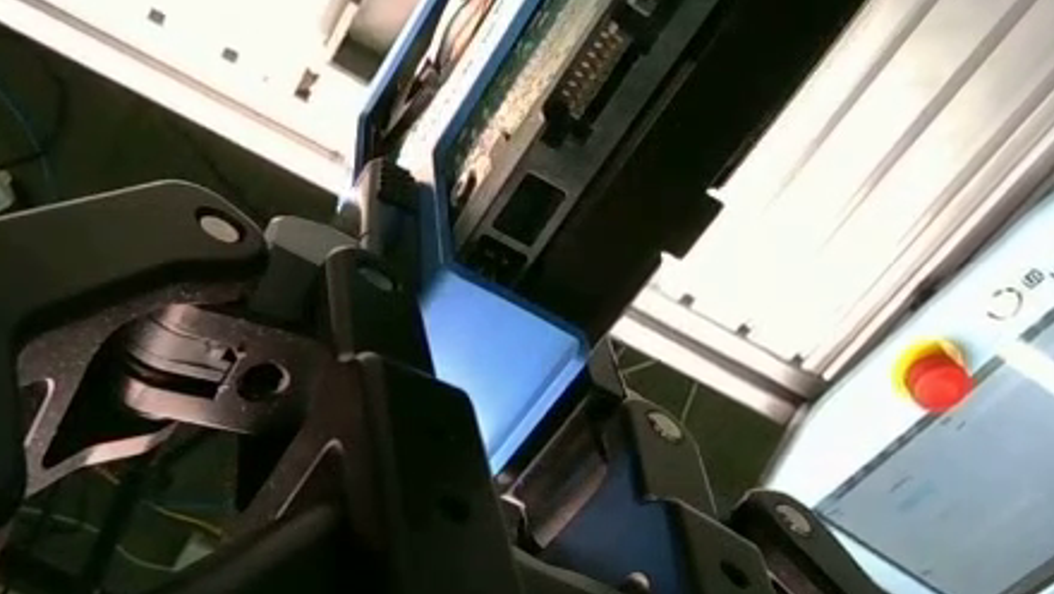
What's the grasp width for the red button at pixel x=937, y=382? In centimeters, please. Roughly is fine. 3 centimeters.
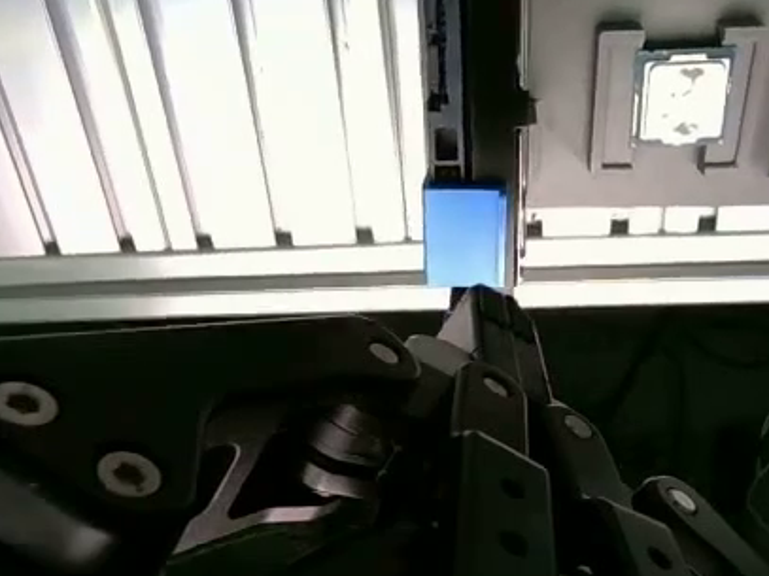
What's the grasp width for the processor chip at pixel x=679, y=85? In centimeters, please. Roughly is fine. 4 centimeters.
